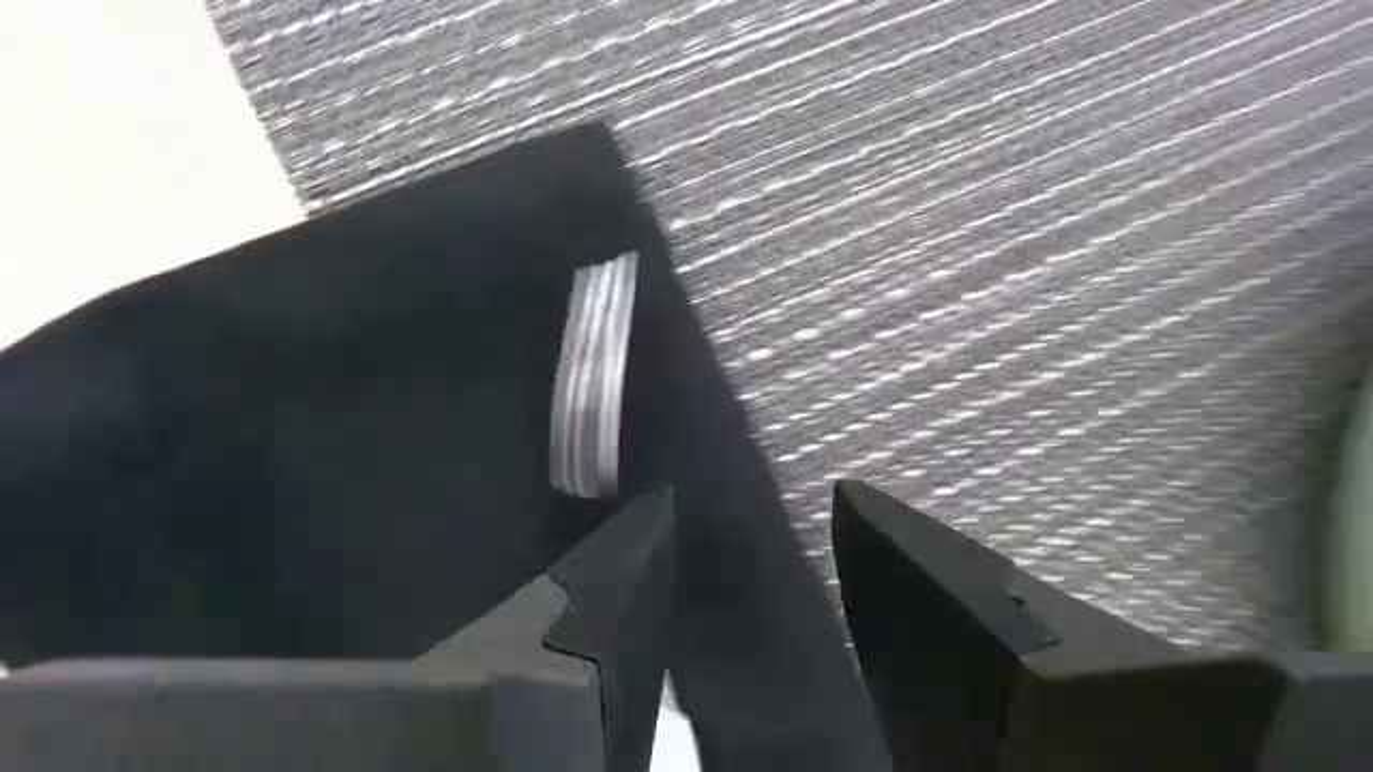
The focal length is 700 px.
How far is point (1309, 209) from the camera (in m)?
0.160
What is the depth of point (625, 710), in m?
0.066
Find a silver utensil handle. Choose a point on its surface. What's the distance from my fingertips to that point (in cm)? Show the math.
Where the fingertips would meet: pixel (756, 514), depth ≈ 11.0 cm
Silver utensil handle: pixel (595, 380), depth ≈ 12.8 cm
Forward = object depth − fingertip depth = 12.8 − 11.0 = 1.8 cm
Right of the fingertips ≈ -2.8 cm
Down from the fingertips ≈ -2.1 cm
Straight-line distance = √(forward² + right² + down²) = √(1.8² + (-2.8)² + (-2.1)²) = 3.9 cm
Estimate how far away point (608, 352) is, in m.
0.129
